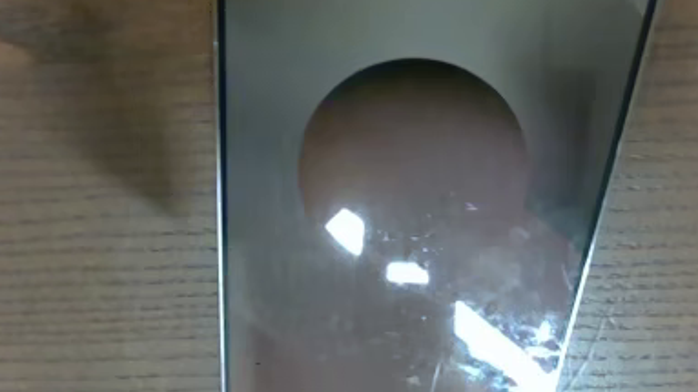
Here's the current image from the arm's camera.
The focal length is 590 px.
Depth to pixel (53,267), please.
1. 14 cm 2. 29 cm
1
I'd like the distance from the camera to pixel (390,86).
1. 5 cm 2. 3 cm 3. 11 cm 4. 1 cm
3
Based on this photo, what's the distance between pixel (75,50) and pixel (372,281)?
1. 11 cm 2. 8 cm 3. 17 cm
2
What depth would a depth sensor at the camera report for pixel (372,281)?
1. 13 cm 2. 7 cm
1
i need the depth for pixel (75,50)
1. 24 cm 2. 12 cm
2
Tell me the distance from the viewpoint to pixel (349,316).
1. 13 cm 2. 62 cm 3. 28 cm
1
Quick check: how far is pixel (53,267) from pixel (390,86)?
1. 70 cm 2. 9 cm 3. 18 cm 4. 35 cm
2
